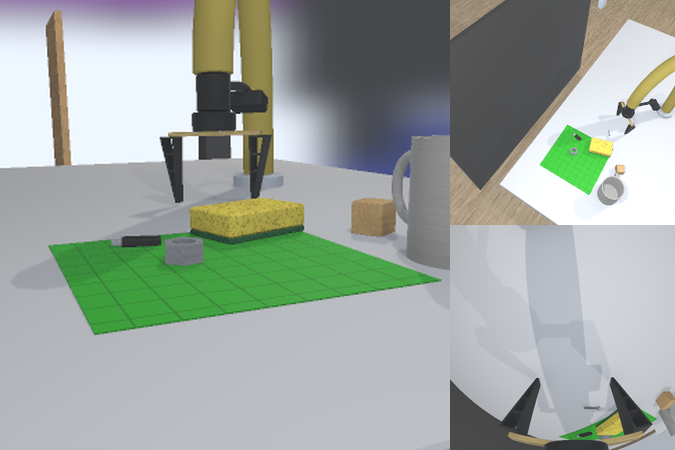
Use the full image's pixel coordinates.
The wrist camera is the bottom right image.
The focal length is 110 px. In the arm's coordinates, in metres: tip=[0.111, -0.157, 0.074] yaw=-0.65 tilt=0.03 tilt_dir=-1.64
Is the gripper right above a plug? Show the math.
Plug: pixel (585, 434)
Where the gripper would land: (575, 380)
Gap right in the picture ~ 0.028 m
Gap up in the picture ~ -0.229 m
Picture right, in the arm's axes = (cos(yaw), sin(yaw)) = (cos(-0.65), sin(-0.65)) = (0.796, -0.605)
Picture up, in the arm's axes = (-sin(yaw), cos(yaw)) = (0.605, 0.796)
Move = gap right * picture right + gap up * picture up = 0.028 * (0.796, -0.605) + (-0.229) * (0.605, 0.796) = (-0.116, -0.199) m
Target = tip + move = (0.111, -0.157) + (-0.116, -0.199) = (-0.005, -0.356) m
Length of the move = sqrt((-0.116)**2 + (-0.199)**2) = 0.230 m
Lined up (within 0.02 m)? 0.230 >= 0.02, so no
